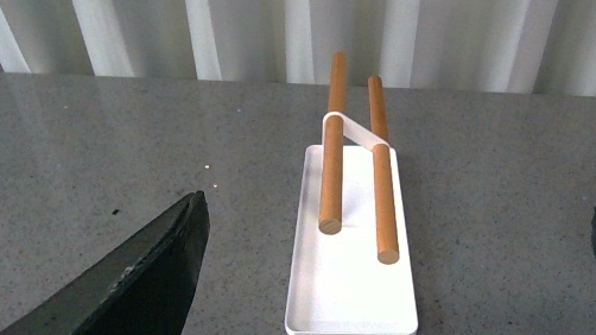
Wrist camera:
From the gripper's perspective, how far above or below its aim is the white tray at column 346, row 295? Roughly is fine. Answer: down 26 centimetres
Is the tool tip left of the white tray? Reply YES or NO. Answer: NO
